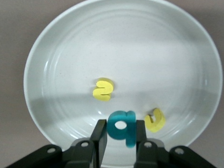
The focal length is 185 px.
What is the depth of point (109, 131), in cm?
14.8
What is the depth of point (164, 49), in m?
0.194
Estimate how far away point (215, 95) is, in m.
0.197
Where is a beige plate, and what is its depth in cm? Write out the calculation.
Location: (123, 26)
Edge pixels: (24, 70), (222, 72)
Span in the image = √((222 − 24)² + (72 − 70)²) = 198 px
Real span ≈ 19.0 cm
Distance = focal length × real span / span in the image = 185 × 19.0 / 198 = 17.8 cm
